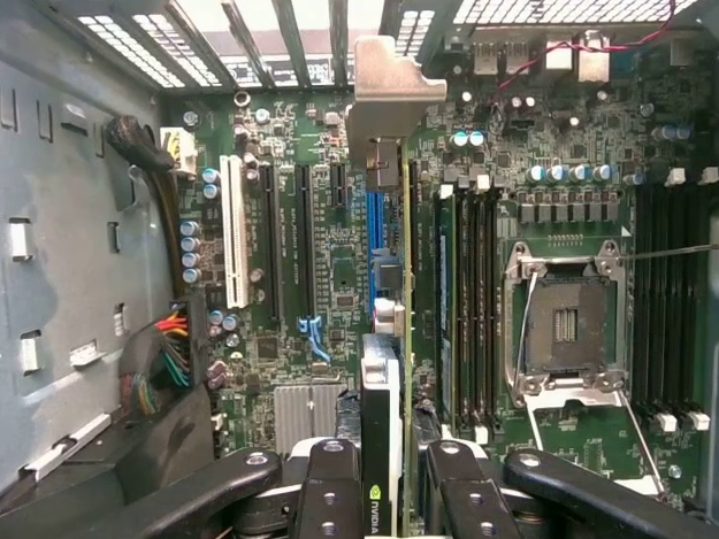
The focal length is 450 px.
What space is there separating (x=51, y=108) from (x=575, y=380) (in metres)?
0.299

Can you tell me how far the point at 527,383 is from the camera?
10.83 inches

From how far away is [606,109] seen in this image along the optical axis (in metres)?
0.269

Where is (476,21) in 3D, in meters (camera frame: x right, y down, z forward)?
(0.059, -0.124, 0.226)

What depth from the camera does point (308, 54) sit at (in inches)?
8.50

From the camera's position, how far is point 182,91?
0.839 ft

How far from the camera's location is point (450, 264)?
0.252m

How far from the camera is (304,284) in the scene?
10.66 inches

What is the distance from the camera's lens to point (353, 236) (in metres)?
0.271

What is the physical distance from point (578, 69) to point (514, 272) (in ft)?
0.381

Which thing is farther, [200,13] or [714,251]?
[714,251]

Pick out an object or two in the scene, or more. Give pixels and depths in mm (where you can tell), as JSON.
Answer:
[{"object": "gpu", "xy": [384, 372]}, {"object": "processor socket", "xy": [564, 325], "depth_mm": 277}]

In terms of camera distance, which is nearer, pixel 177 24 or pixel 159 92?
pixel 177 24

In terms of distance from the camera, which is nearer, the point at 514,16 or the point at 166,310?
the point at 514,16

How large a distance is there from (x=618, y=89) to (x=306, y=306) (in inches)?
8.92

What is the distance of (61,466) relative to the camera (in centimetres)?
15.8

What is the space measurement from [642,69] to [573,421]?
0.714 ft

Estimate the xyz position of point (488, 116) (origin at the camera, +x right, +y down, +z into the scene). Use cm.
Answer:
(7.6, -9.0, 26.6)
